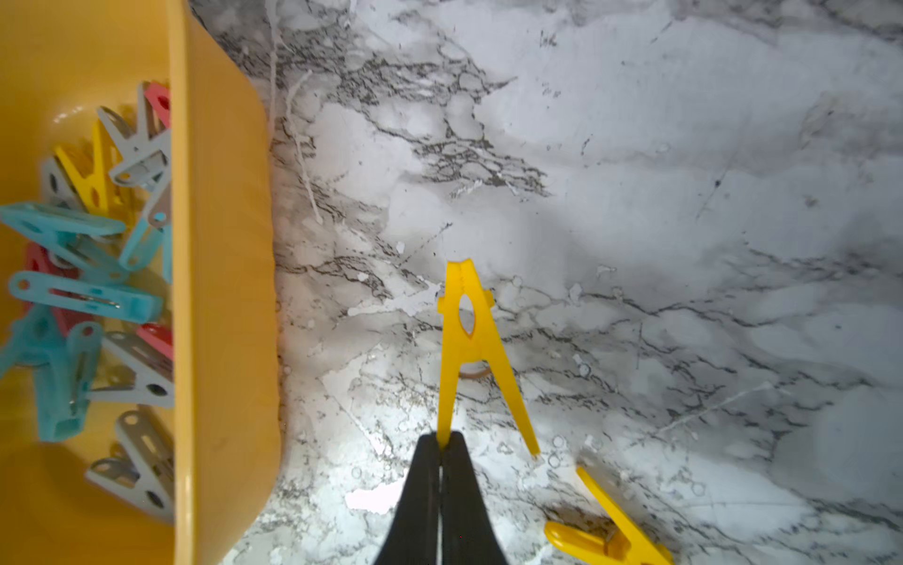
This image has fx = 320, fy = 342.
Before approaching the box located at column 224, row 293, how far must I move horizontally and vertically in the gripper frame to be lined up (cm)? 7.8 cm left, 3.1 cm up
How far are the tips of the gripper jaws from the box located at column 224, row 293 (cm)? approximately 9.2 cm
